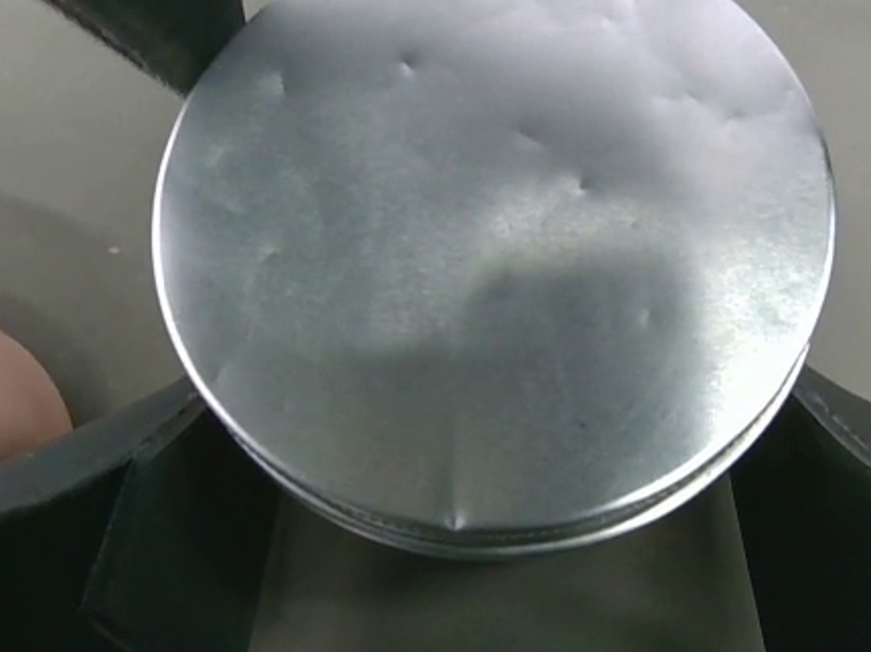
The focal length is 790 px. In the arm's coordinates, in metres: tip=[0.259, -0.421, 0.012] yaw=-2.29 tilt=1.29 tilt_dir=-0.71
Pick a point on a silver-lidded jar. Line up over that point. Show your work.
Silver-lidded jar: at (495, 199)
Spot straight below the gripper: (503, 342)
Gap right in the picture ≈ 0.002 m
Gap up in the picture ≈ -0.002 m
Picture right, in the arm's axes = (cos(yaw), sin(yaw)) = (cos(-2.29), sin(-2.29)) = (-0.659, -0.752)
Picture up, in the arm's axes = (-sin(yaw), cos(yaw)) = (0.752, -0.659)
Move = gap right * picture right + gap up * picture up = 0.002 * (-0.659, -0.752) + (-0.002) * (0.752, -0.659) = (-0.003, 0.000) m
Goal = tip + move = (0.259, -0.421) + (-0.003, 0.000) = (0.256, -0.421) m
Distance to move = sqrt((-0.003)^2 + 0.000^2) = 0.003 m
Lined up before the move (within 0.02 m)? 0.003 < 0.02, so yes
